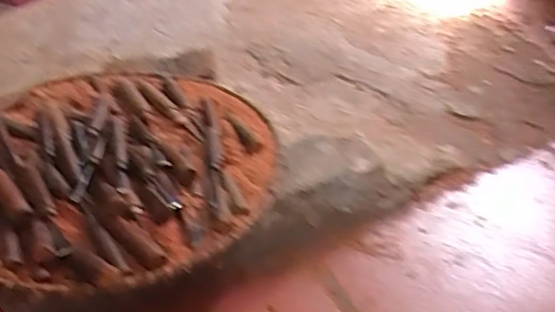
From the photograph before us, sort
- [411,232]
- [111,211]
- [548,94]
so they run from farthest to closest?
[548,94]
[411,232]
[111,211]

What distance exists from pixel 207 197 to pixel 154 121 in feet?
0.73

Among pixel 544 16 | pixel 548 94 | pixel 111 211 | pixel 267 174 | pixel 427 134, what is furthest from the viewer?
pixel 544 16

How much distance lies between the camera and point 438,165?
1.02 m

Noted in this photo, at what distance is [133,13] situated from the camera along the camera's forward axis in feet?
4.50

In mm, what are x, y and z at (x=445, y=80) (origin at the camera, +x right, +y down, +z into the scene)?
(348, -157, 1285)

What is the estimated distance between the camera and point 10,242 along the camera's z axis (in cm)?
70.7

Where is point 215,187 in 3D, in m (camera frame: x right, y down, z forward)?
(-0.083, 0.042, 0.796)

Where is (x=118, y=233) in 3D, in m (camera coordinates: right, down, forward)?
(-0.197, 0.096, 0.738)

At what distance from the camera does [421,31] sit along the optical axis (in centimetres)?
140.5

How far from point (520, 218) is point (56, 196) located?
2.307 feet

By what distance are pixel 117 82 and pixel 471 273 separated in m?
0.65

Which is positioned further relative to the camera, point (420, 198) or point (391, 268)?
point (420, 198)

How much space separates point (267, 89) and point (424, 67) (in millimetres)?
350

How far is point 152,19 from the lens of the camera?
1.32 m

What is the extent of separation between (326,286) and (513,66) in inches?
30.62

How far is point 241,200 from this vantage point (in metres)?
0.79

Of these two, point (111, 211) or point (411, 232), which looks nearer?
point (111, 211)

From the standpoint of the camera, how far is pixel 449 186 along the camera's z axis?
40.29 inches

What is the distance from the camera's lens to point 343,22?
4.529ft

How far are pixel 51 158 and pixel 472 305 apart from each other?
61.1 centimetres

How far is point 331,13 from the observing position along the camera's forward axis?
1.45 metres

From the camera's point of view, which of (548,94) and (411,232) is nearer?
(411,232)
